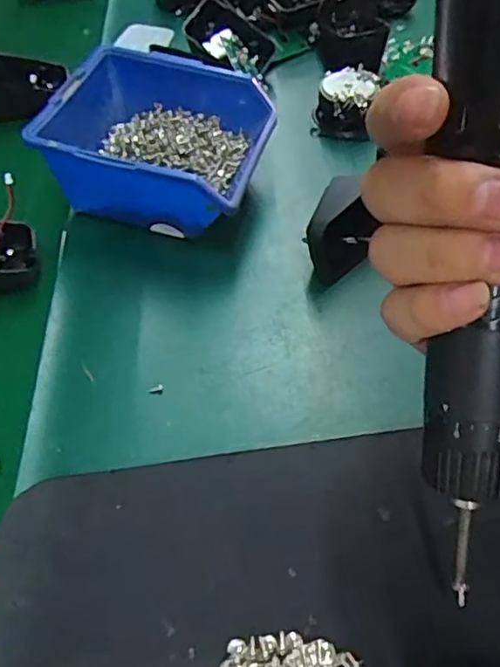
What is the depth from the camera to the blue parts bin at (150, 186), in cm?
37.6
